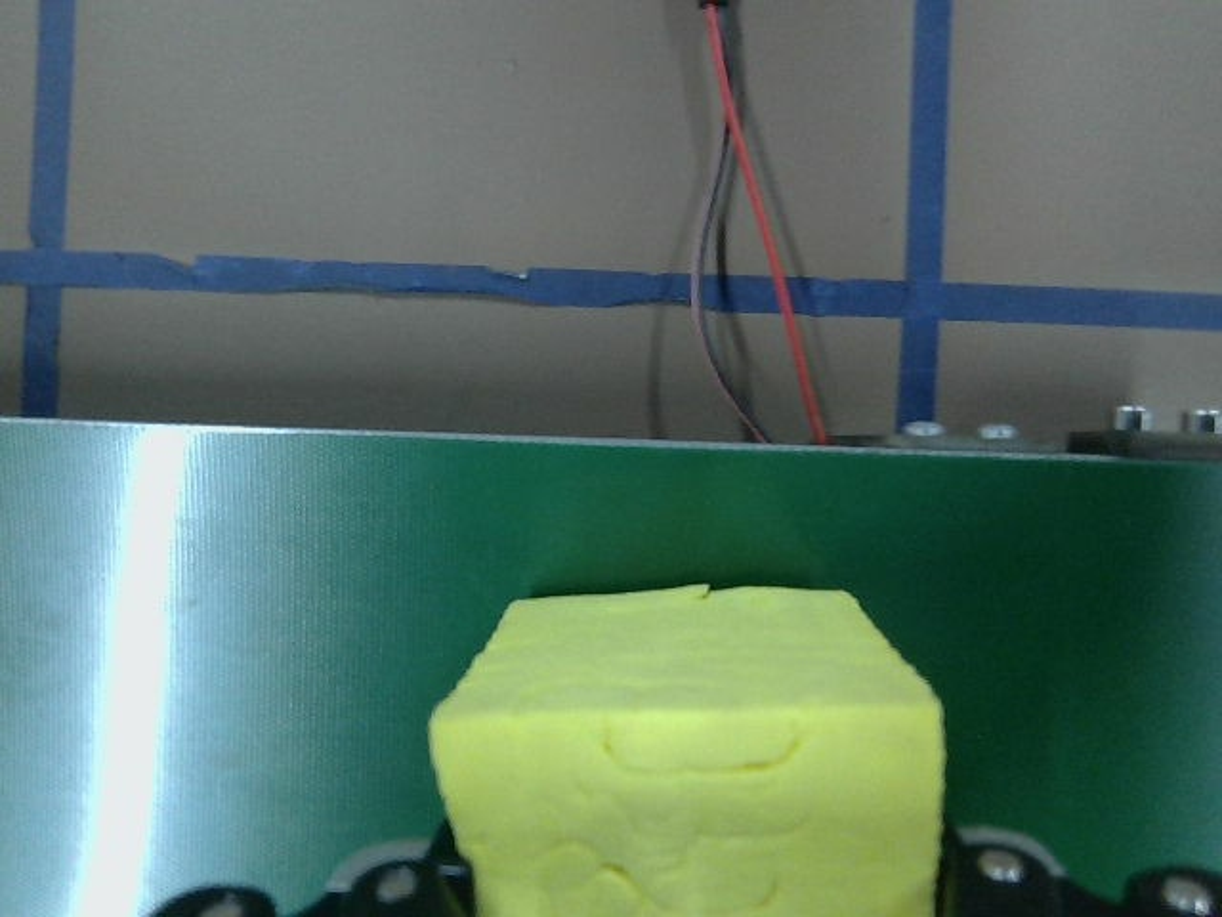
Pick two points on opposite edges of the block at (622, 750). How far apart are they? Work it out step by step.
True span ≈ 6.5 cm
Endpoints: (430, 750), (944, 750)
Span in the image = 944 - 430 = 514 px
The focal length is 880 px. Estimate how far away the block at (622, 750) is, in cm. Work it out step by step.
Depth = focal length · true span / span in the image = 880 · 6.5 / 514 = 11.1 cm
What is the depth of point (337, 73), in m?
0.238
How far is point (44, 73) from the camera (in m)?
0.237
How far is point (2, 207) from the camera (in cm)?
23.8
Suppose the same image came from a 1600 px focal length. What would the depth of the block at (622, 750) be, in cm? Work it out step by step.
Depth = focal length · true span / span in the image = 1600 · 6.5 / 514 = 20.2 cm
